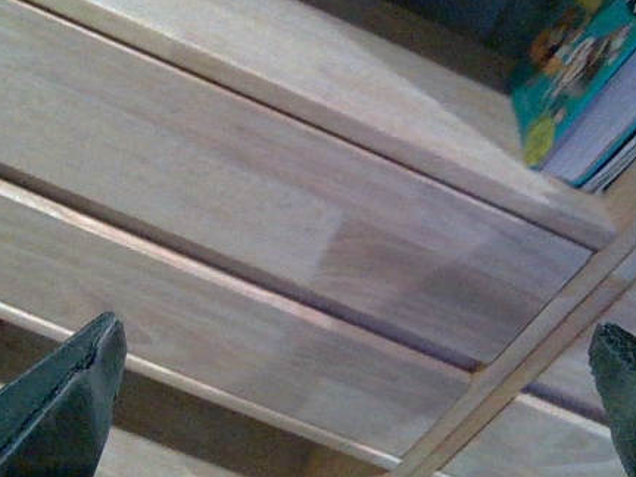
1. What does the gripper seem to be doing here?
It seems to be approaching the front of a wooden unit, perhaps to open a drawer.
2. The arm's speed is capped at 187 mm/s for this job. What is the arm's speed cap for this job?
187 mm/s
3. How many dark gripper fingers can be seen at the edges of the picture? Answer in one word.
Two
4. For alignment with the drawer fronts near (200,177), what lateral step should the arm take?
79 mm to the left
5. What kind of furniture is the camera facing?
It is facing a pale wooden unit with drawer-like panels and shelf space.
